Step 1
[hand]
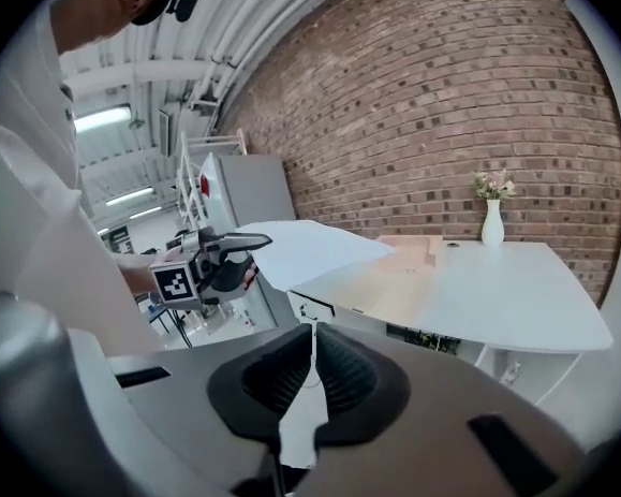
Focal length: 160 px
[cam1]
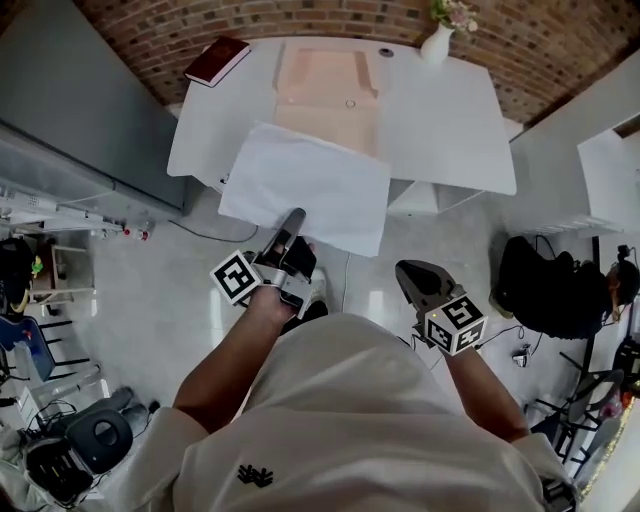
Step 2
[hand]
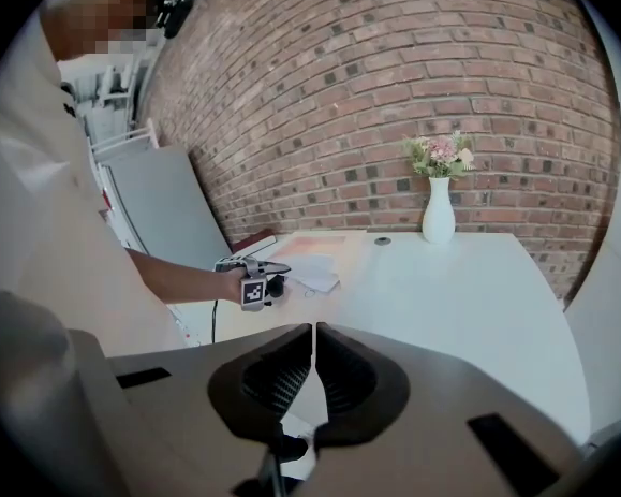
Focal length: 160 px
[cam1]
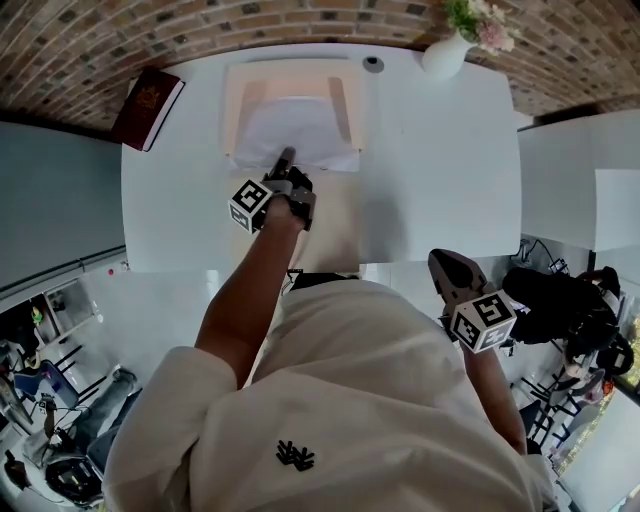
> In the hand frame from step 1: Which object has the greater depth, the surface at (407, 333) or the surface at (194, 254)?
The surface at (407, 333)
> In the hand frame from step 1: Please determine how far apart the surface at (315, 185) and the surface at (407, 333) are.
~1192 mm
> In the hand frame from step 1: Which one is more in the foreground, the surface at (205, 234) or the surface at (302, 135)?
The surface at (205, 234)
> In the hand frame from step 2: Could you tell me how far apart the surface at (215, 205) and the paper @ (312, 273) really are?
~1121 mm
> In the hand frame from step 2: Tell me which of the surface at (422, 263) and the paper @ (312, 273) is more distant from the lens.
The paper @ (312, 273)
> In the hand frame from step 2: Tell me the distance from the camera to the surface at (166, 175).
~830 mm
